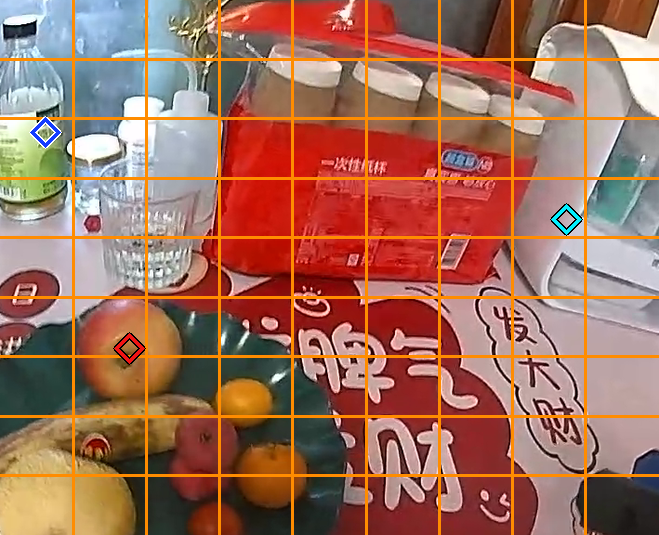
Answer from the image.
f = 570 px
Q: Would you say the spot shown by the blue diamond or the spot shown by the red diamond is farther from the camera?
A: The spot shown by the blue diamond.
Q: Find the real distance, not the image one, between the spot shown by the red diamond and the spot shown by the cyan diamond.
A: Around 16.3 inches.
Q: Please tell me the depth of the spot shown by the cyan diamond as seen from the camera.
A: Around 20.6 inches.
